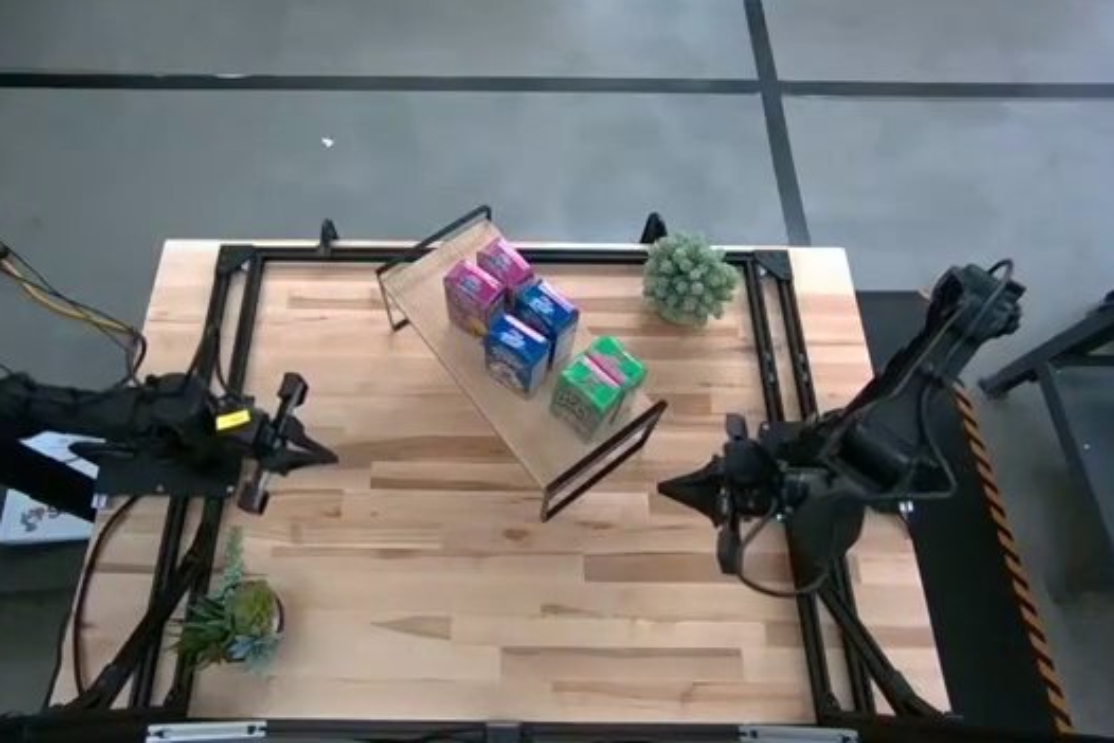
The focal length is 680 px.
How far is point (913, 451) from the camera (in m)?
0.670
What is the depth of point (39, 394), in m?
0.871
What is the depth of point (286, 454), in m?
0.845
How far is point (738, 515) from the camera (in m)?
0.741
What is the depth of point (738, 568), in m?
0.704
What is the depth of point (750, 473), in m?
0.683
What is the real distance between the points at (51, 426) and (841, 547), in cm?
98.3
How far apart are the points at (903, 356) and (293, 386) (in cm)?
76.3
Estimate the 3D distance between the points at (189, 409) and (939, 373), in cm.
82.0
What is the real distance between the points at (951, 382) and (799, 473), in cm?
17.6
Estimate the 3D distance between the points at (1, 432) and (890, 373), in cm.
116.8
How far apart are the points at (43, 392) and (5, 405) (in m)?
0.047
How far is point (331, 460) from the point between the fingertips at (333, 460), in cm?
0.6
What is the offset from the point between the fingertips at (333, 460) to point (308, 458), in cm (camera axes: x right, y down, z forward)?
-3.0, -0.4, -1.0
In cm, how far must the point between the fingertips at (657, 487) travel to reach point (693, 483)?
4.2
